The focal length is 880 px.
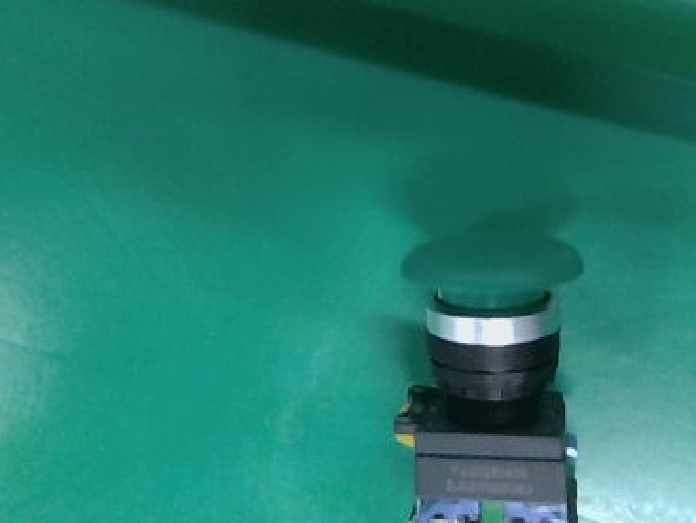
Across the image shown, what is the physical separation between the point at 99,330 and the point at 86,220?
2.8 centimetres

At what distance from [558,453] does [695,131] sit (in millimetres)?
77

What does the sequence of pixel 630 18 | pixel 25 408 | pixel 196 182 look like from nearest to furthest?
pixel 630 18
pixel 196 182
pixel 25 408

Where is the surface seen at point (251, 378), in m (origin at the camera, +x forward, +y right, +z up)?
(0.224, -0.024, -0.029)

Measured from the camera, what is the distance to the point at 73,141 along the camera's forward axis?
222 millimetres

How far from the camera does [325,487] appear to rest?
225 millimetres

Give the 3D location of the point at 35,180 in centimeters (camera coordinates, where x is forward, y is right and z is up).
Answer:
(22.6, -7.8, 2.0)

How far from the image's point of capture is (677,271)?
19.8 centimetres

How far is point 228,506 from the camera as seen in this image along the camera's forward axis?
23.1cm

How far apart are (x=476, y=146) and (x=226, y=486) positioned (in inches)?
4.26

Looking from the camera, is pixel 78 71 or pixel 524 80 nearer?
pixel 524 80

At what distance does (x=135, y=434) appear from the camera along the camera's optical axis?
233mm

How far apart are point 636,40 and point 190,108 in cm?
10.3

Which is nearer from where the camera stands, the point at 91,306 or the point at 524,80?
the point at 524,80

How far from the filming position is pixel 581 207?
0.200m

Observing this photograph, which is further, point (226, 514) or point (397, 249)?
point (226, 514)

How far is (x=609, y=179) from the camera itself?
0.197 metres

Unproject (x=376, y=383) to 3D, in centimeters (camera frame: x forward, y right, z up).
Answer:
(21.8, 0.7, -3.0)

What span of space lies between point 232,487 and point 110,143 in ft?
0.304

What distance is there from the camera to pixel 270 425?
22.5 centimetres

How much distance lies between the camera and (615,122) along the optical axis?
0.195 meters

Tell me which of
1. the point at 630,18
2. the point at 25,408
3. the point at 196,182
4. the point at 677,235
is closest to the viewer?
the point at 630,18

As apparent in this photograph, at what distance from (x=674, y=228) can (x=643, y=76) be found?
0.035 meters
